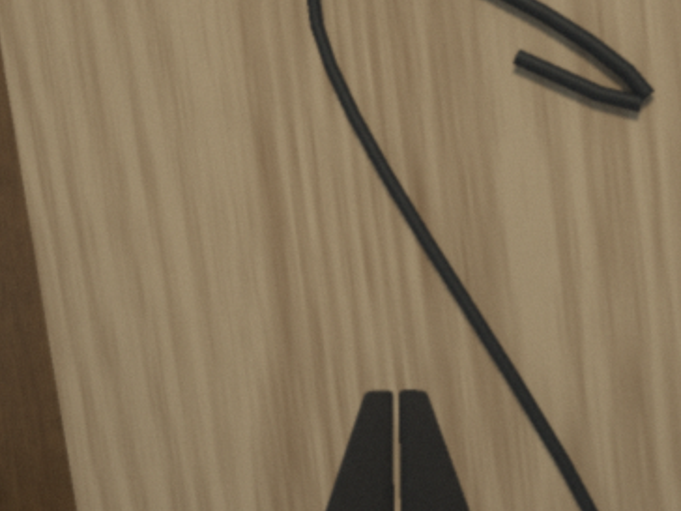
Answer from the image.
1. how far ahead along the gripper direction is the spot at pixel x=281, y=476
Estimated 0.143m.
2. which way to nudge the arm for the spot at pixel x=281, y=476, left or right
Left for the spot at pixel x=281, y=476.
